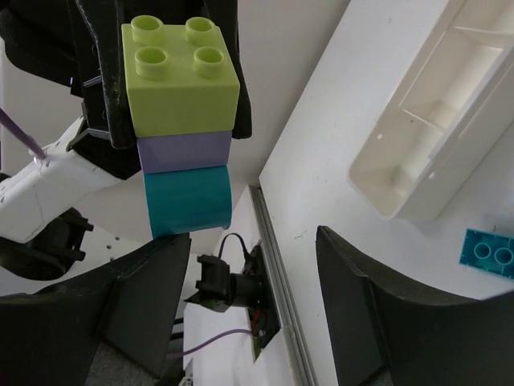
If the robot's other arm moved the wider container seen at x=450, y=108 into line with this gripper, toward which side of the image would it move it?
left
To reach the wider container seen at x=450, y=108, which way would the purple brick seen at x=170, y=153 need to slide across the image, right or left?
right
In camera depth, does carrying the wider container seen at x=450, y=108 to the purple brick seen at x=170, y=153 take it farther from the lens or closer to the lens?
closer
